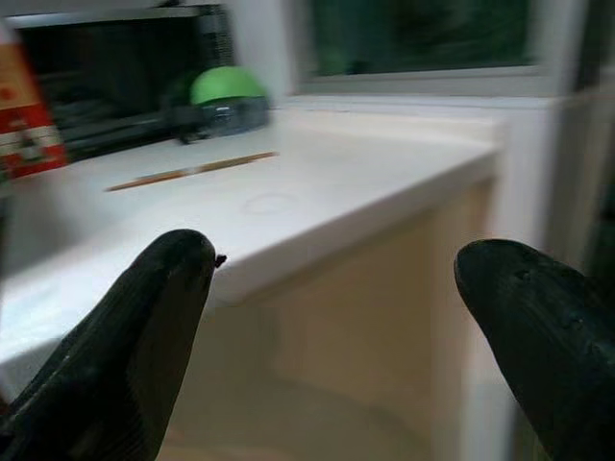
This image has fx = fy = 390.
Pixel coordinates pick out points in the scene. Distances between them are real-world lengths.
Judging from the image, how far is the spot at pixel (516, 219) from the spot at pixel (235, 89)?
Around 0.608 metres.

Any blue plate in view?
No.

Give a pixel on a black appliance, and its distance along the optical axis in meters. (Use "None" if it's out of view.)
(105, 68), 0.828 metres

